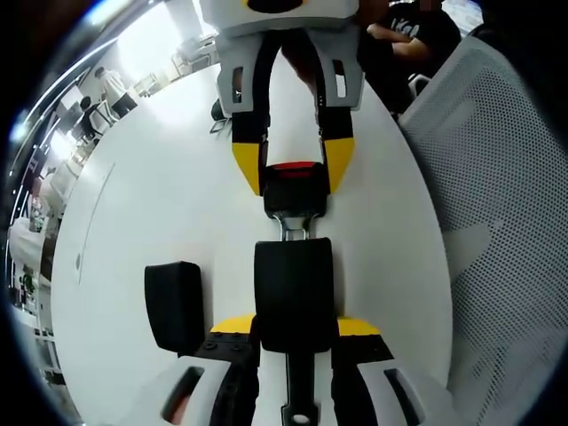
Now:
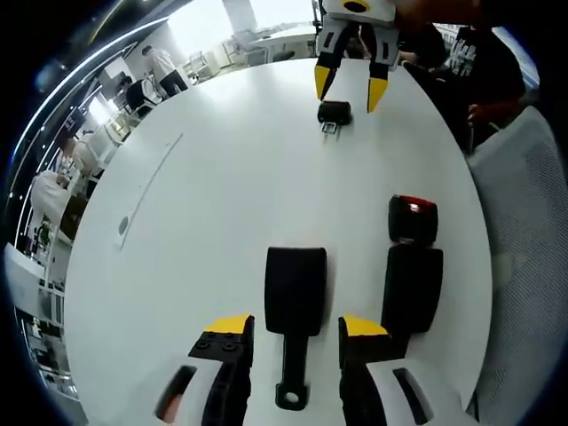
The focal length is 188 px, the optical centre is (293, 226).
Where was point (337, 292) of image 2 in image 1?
[221, 300]
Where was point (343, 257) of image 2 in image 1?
[224, 259]
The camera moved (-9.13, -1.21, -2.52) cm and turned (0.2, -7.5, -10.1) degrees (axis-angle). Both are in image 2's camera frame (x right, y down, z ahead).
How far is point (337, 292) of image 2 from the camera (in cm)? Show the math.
Same point in image 1: (221, 300)
Lens distortion: too large to triangulate
Depth by eye ≈ 16.8 cm
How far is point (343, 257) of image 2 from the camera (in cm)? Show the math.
Same point in image 1: (224, 259)
Lens distortion: small
Corrected for the turn = (224, 259) rotated by (-0.2, 7.5, 10.1) degrees = (246, 248)
Parallax in x = 246 - 343 = -97 px
Pixels from centre = 246 - 293 = -47 px
Depth = (focal length * move right - pixels from centre * move ahead) / parallax = (188 * (-9.13) - (-47) * (-2.52)) / (-97) = (-1716.44 - 118.44) / (-97) = -1834.88 / (-97) = 18.9 cm
